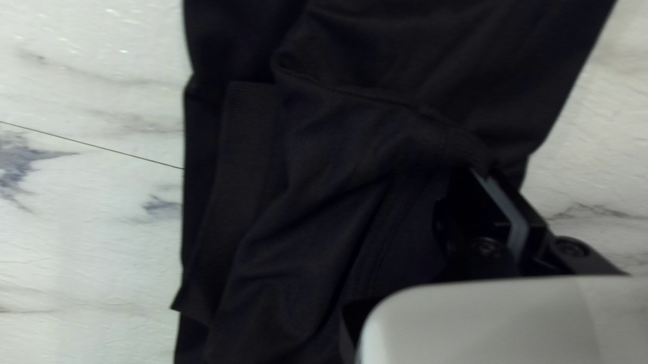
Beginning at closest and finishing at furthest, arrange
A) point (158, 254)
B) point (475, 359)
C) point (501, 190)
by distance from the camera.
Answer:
point (475, 359) → point (501, 190) → point (158, 254)

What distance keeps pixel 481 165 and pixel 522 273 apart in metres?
0.063

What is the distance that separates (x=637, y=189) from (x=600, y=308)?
0.677 ft

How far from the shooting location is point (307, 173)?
18.3 centimetres

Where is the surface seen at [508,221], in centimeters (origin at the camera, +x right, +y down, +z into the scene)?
(5.4, 1.2, 12.2)

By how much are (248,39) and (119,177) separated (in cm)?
11.2

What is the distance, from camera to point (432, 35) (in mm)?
180

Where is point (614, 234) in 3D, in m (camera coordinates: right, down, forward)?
(0.172, 0.031, 0.250)

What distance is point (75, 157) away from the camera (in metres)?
0.225

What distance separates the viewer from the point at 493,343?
0.069m

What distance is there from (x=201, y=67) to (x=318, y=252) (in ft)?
0.346

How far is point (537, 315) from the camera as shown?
0.074 m

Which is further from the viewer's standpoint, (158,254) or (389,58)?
(158,254)

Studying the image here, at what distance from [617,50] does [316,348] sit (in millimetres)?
215

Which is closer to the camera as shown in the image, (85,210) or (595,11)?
(595,11)

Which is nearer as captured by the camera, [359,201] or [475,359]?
[475,359]

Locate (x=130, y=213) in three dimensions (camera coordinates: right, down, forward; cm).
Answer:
(-11.6, 1.9, 24.0)

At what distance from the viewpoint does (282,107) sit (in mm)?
191

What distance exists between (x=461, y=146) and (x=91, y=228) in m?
0.215

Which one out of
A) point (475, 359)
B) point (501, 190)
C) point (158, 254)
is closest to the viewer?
point (475, 359)

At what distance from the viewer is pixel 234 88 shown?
0.200 meters

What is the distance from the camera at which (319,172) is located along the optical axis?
0.601ft

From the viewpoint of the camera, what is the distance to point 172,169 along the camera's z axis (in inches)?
8.99
